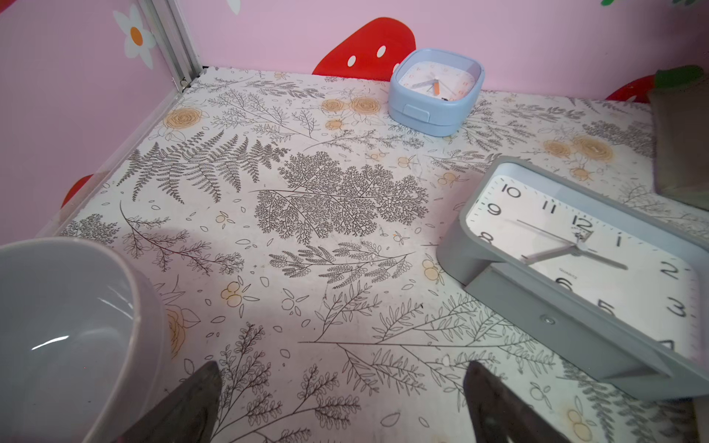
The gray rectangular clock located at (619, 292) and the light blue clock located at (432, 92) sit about 0.223 metres from each other.
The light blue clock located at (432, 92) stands 0.038 metres high.
